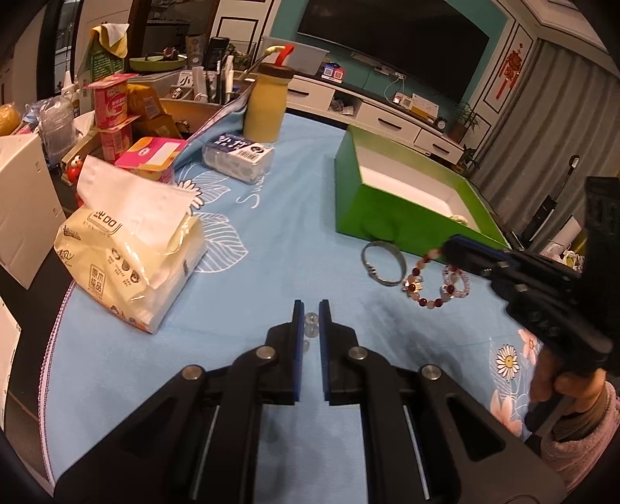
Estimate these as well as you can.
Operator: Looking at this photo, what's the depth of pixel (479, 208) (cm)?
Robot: About 35.9 cm from the camera.
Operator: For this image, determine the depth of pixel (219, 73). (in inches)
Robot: Approximately 12.1 in.
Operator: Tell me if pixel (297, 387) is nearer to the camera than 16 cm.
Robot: yes
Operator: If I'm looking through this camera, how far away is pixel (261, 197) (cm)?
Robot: Pixel (261, 197) sits about 28.0 cm away.
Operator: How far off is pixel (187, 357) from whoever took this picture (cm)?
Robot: It's 14.3 cm away.
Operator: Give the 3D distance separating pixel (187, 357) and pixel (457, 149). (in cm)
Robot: Estimated: 256.3 cm.
